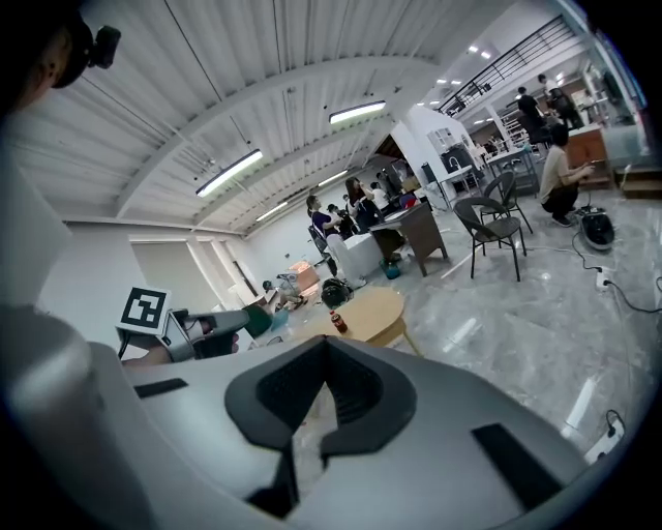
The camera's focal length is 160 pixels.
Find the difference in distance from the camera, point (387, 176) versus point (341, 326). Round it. Subtracting the depth of point (341, 326) from that of point (387, 176) gives 13 ft.
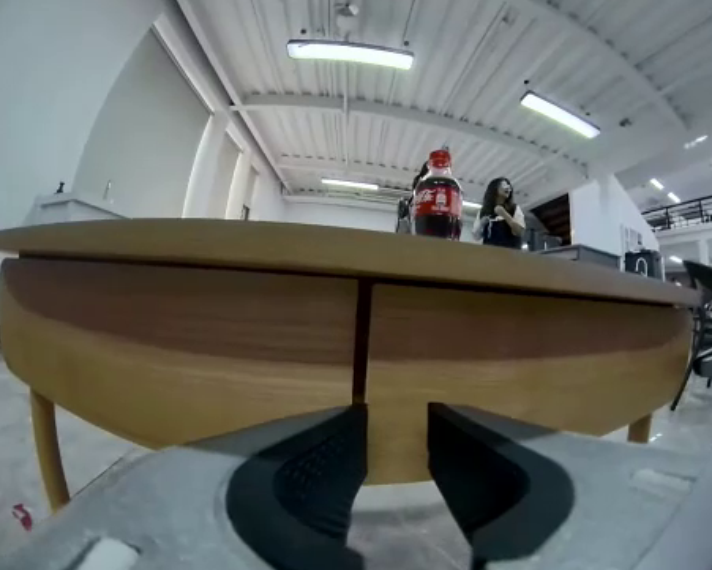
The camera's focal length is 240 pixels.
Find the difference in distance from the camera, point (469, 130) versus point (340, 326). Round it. Subtracting the depth of point (340, 326) from that of point (469, 130) gives 8 ft.
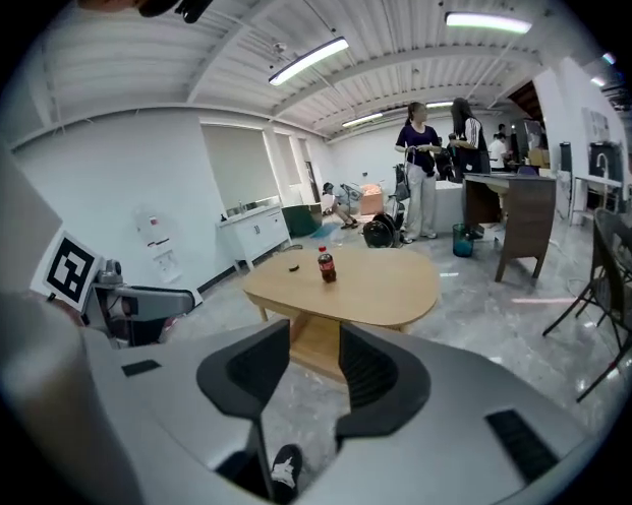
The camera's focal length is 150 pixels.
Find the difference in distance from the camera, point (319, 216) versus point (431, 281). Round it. Subtracting the depth of point (431, 281) from that of point (319, 216) gives 10 ft.
